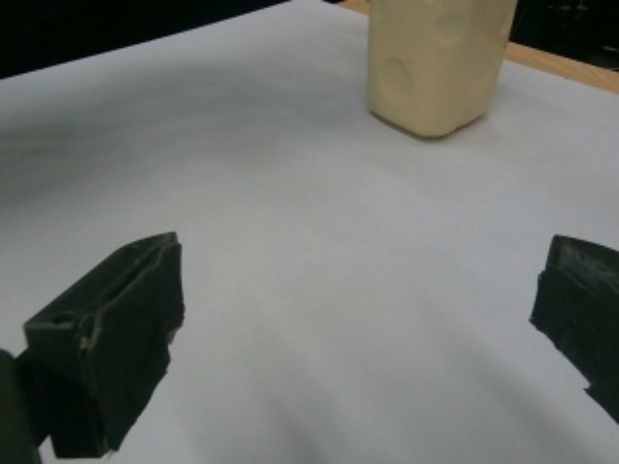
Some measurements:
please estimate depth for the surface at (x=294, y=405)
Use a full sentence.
The camera sees the surface at (x=294, y=405) at a depth of 179 millimeters.

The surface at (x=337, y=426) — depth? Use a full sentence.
The image puts the surface at (x=337, y=426) at a depth of 172 millimeters.

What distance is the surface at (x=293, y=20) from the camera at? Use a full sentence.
The camera's distance to the surface at (x=293, y=20) comes out to 547 millimeters.

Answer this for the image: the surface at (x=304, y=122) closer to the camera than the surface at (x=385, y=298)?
no

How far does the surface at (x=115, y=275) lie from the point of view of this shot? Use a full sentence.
Measured from the camera, the surface at (x=115, y=275) is 72 millimeters away.

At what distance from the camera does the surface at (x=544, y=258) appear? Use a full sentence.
From where the picture was taken, the surface at (x=544, y=258) is about 229 millimeters away.

